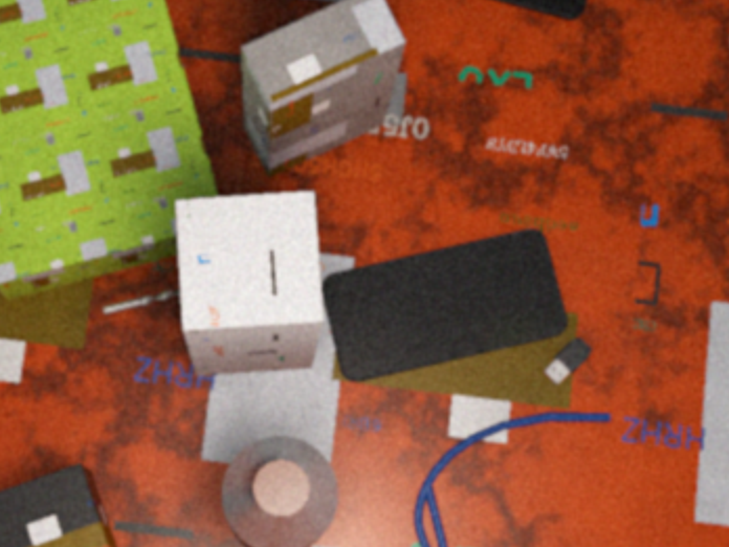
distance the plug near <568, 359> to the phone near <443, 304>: 9.0 centimetres
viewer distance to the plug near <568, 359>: 115.9 centimetres
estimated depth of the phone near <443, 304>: 116.1 centimetres
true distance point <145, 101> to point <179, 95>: 2.2 centimetres
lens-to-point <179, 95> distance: 112.2 centimetres
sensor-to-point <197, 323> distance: 95.0 centimetres
